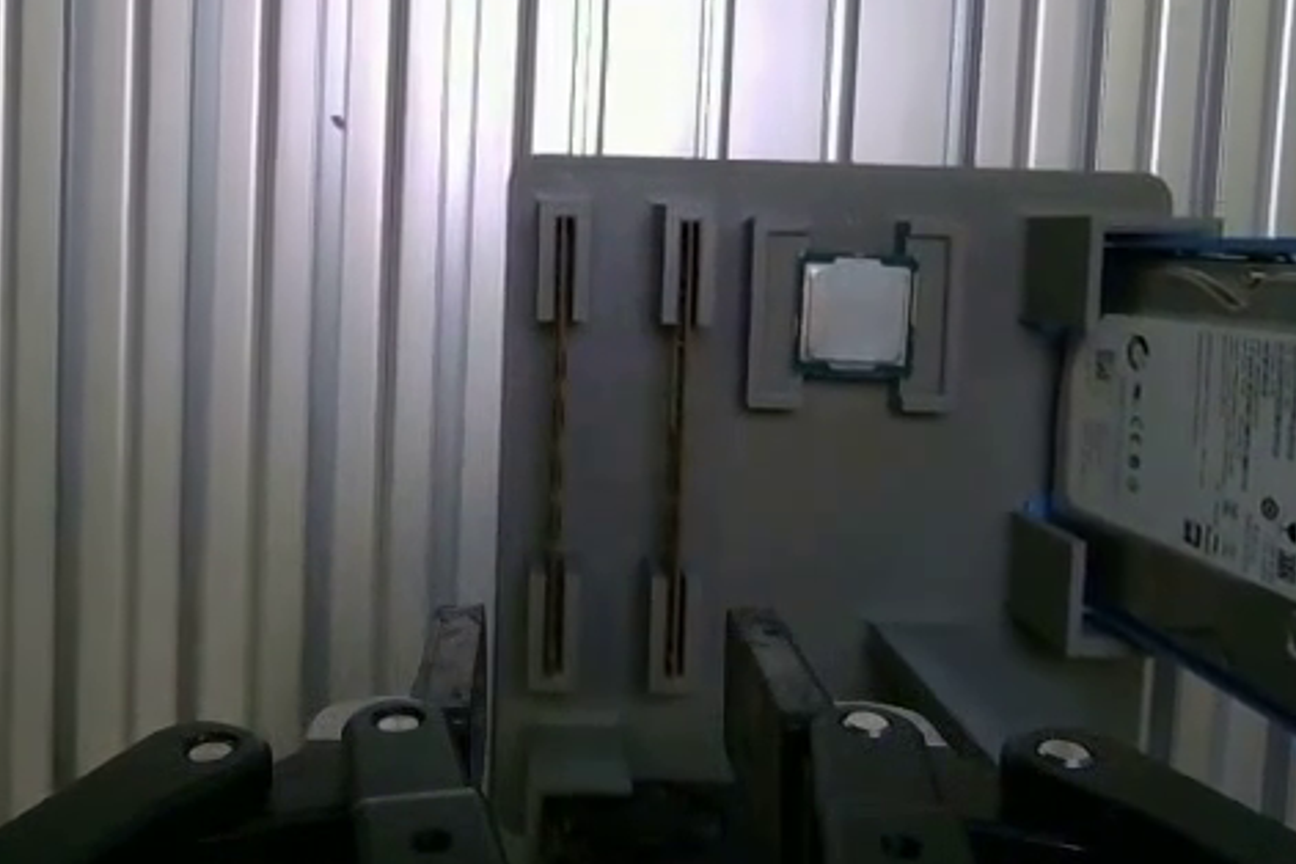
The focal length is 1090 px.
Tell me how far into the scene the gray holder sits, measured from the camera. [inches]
The camera is 13.2in from the gray holder.
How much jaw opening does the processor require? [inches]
Approximately 1.3in.
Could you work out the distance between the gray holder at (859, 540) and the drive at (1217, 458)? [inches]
Approximately 4.2in.
